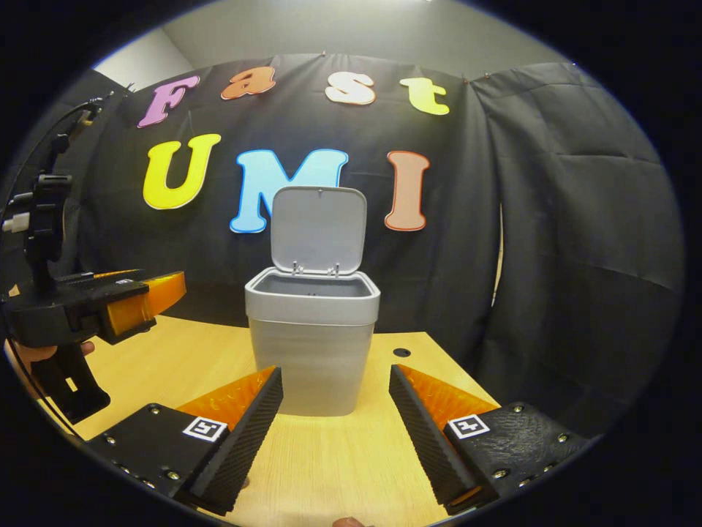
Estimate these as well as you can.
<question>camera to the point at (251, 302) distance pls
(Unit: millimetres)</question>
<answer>298mm</answer>
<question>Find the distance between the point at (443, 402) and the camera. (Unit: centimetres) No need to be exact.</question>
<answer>9cm</answer>
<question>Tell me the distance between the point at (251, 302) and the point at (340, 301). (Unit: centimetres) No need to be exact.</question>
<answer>12cm</answer>
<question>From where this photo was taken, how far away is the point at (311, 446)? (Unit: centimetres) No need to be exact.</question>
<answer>25cm</answer>
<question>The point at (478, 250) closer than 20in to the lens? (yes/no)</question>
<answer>no</answer>
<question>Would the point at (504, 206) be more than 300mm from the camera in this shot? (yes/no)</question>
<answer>yes</answer>
